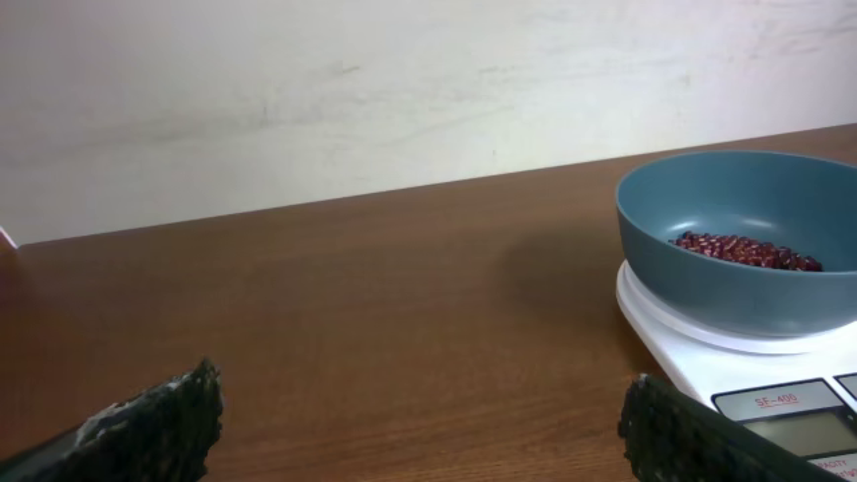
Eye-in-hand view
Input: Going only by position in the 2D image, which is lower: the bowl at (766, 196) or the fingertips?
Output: The fingertips.
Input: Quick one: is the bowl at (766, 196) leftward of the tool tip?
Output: No.
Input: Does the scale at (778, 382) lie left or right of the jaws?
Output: Right.
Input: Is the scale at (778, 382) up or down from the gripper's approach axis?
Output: Down.
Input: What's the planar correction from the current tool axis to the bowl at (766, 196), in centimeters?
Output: Right 26.3 cm, down 4.3 cm.
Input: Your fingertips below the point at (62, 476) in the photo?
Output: No.
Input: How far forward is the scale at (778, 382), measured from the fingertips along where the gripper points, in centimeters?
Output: 12.1 cm.
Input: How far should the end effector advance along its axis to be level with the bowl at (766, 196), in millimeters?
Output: 247 mm.
